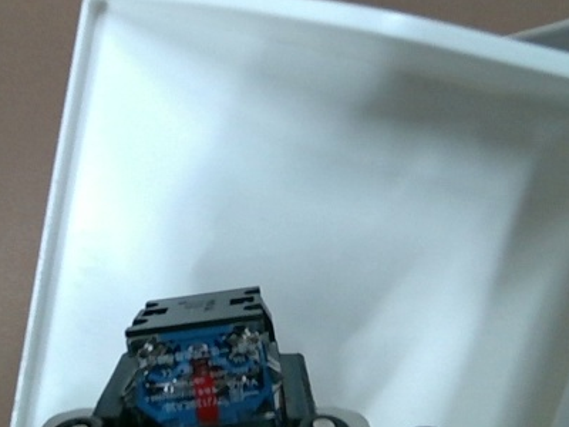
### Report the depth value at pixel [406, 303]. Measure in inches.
7.5 inches

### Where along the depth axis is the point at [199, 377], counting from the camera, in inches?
5.2 inches

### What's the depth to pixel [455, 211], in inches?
7.1 inches

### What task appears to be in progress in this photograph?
The gripper appears to be positioned over a container, possibly to pick up or place an item, although no item is visible in it.

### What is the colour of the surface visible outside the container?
The surface outside the container is brown.

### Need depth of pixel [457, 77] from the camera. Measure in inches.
6.2 inches

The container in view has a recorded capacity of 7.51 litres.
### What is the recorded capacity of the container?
7.51 litres.

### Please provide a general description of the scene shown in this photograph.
The photograph looks into a white, shallow container with raised edges that appears empty apart from soft shadows. At the bottom edge, a dark gripper mechanism with a blue and red component intrudes into the view. A brown surface is visible beyond the container.

